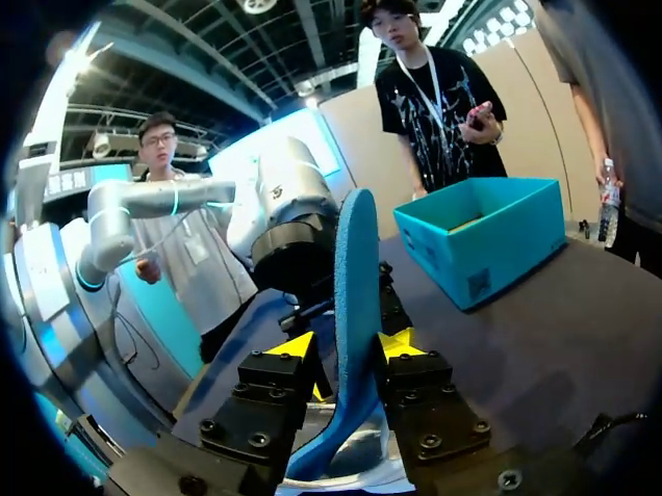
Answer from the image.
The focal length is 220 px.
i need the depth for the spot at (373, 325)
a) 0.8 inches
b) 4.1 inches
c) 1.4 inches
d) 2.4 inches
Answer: b)
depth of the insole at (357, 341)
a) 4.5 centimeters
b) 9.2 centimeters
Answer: b)
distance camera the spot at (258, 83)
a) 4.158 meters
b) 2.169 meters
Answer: a)
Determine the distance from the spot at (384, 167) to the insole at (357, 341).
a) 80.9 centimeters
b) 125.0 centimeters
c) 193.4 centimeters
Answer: c)
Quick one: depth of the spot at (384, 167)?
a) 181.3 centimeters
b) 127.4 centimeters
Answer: a)
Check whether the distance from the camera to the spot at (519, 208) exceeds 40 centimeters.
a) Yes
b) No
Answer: b)
